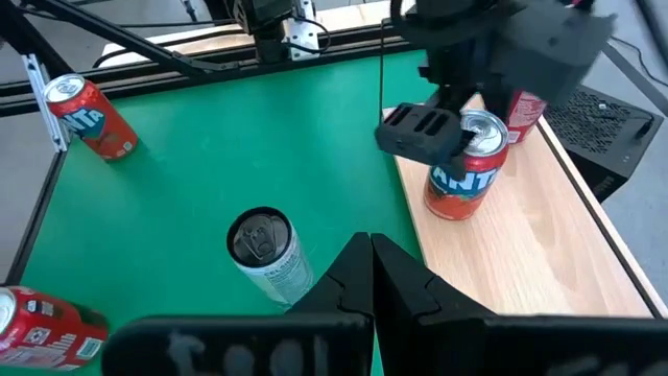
> Swiping the red Coca-Cola can at pixel (527, 110) toward the gripper: left or right, from the camera's view?
left
> If the left half of the photo were blacked out, could you still see the red Coca-Cola can at pixel (527, 110)?
yes
